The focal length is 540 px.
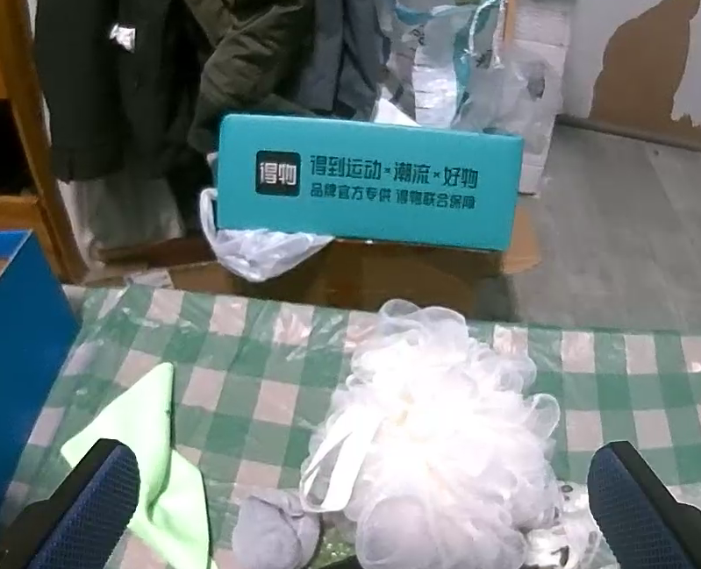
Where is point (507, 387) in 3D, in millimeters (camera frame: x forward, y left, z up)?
(300, -90, -60)

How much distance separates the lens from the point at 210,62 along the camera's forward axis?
1.850ft

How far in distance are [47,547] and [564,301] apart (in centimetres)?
104.1

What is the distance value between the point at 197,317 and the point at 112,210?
535mm

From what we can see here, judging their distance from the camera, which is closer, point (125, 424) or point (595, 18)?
point (125, 424)

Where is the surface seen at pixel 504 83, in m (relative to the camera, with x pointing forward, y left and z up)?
(0.590, -0.180, 0.237)

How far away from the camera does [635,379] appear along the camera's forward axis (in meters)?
0.403

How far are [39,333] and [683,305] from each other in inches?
44.47

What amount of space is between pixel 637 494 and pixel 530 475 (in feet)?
0.592

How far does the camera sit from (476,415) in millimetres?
270

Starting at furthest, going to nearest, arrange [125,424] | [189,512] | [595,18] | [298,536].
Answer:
[595,18] > [125,424] > [189,512] > [298,536]

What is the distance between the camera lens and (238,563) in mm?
311

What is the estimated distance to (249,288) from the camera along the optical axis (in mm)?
732

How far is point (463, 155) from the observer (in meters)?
0.574

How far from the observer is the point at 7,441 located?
0.329 m

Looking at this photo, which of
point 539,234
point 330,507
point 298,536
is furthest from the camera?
point 539,234

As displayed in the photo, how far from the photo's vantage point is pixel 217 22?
0.624m

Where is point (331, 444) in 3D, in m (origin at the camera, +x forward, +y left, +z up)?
(0.267, 0.010, -0.081)

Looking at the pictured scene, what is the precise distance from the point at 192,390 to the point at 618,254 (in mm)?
1022

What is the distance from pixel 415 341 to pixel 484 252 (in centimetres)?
32.6

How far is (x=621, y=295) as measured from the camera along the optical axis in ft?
3.325

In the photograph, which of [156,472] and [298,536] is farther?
[156,472]

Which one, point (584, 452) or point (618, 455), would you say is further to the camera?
point (584, 452)
